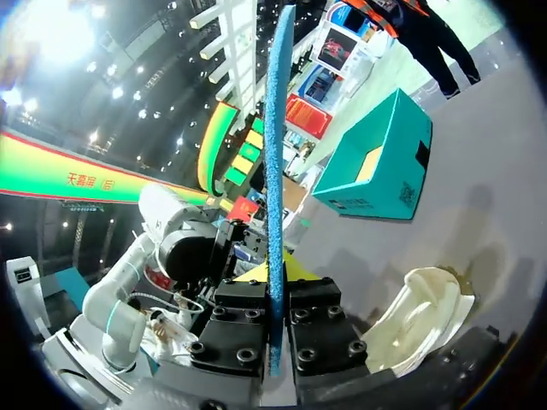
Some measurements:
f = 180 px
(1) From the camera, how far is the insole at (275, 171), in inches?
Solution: about 2.8 inches
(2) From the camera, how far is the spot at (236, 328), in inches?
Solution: about 2.3 inches
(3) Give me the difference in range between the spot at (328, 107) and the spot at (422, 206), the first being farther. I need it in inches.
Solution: about 246.6 inches
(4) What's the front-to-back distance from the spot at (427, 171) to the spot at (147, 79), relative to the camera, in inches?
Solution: about 127.6 inches
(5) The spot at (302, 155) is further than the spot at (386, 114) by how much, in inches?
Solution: about 275.0 inches
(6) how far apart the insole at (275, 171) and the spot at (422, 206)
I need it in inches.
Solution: about 14.5 inches
